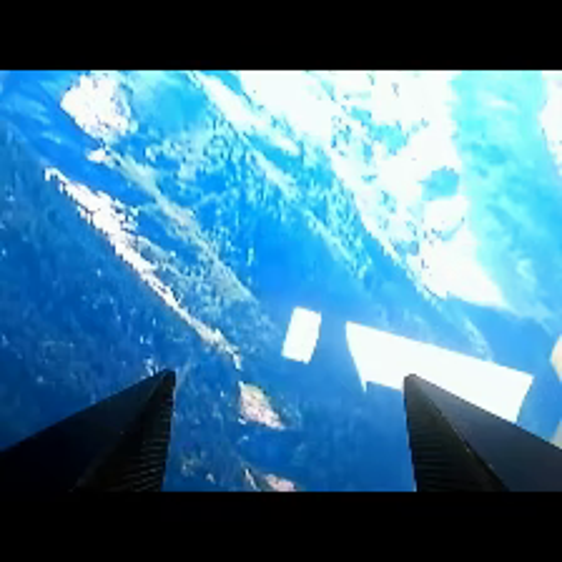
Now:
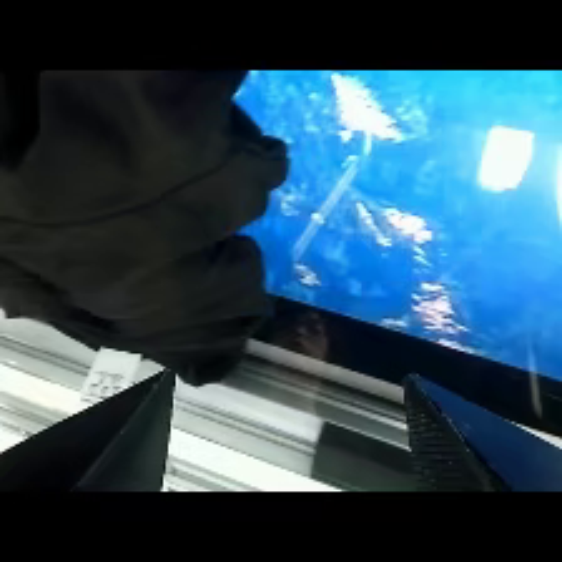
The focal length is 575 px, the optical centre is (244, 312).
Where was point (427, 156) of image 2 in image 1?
[297, 439]
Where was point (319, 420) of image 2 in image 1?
out of view
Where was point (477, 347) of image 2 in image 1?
out of view
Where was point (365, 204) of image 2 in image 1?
[249, 467]
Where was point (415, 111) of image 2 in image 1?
[291, 410]
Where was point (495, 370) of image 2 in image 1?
out of view
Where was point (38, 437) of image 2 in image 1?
on the gripper
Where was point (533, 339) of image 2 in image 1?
out of view
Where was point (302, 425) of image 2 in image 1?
out of view
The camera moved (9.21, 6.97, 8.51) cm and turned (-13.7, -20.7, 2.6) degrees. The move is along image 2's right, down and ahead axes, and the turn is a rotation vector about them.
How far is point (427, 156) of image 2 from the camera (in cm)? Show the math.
Match in image 1: (297, 439)
Lens distortion: small
With the camera's turn undone = (297, 439) rotated by (13.7, 20.7, -2.6) degrees = (524, 296)
Disparity in y = 296 − 156 = 140 px
Pixels from centre = 296 − 312 = -16 px
Depth = (focal length × move down − pixels from centre × move ahead) ÷ disparity = (575 × 6.97 − (-16) × 8.51) ÷ 140 = (4007.75 − (-136.16)) ÷ 140 = 4143.91 ÷ 140 = 29.6 cm
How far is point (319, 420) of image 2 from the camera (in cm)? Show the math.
Match in image 1: out of view, so can't triangulate
Depth by eye ≈ 42.8 cm
